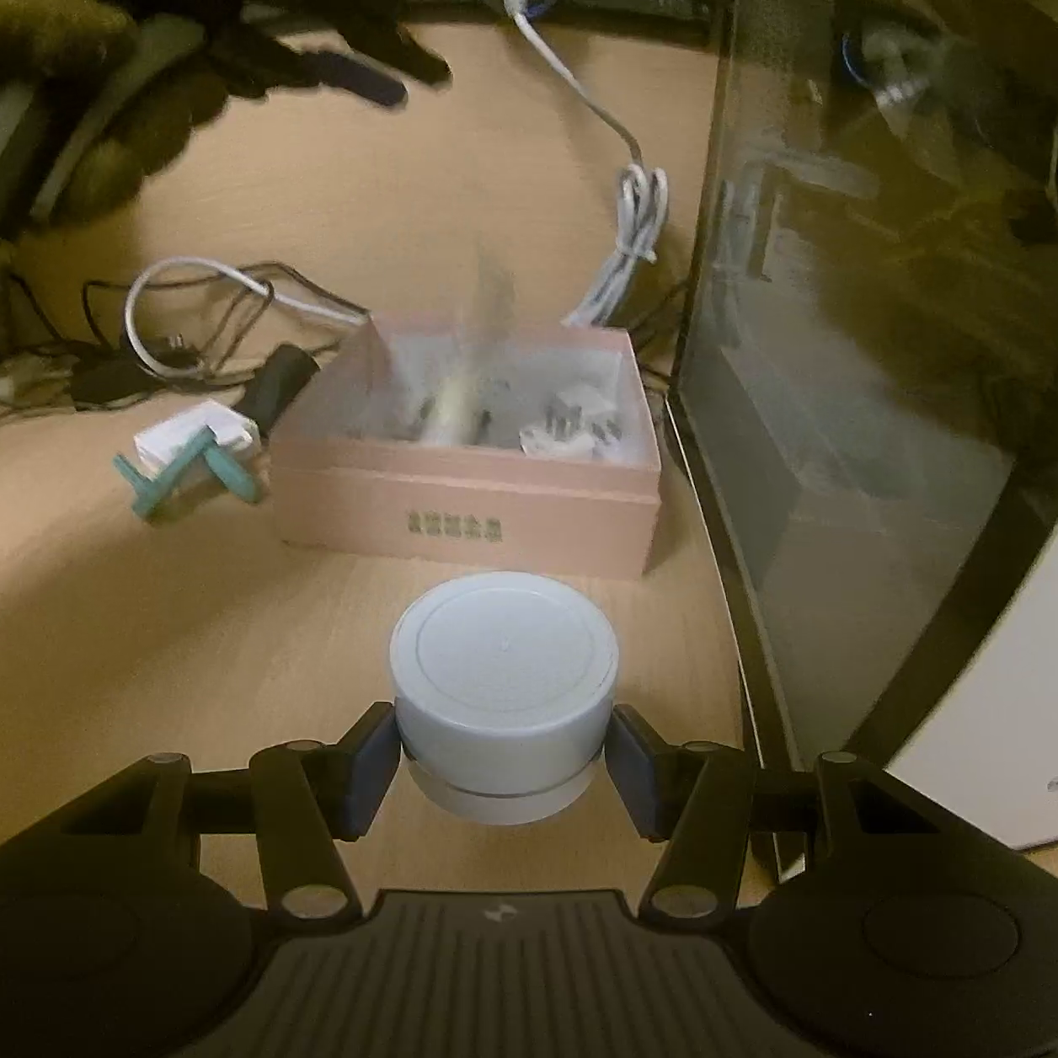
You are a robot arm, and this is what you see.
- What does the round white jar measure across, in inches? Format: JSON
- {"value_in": 1.7}
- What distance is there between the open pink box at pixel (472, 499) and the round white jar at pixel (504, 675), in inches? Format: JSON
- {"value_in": 7.7}
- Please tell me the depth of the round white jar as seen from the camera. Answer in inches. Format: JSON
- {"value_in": 4.9}
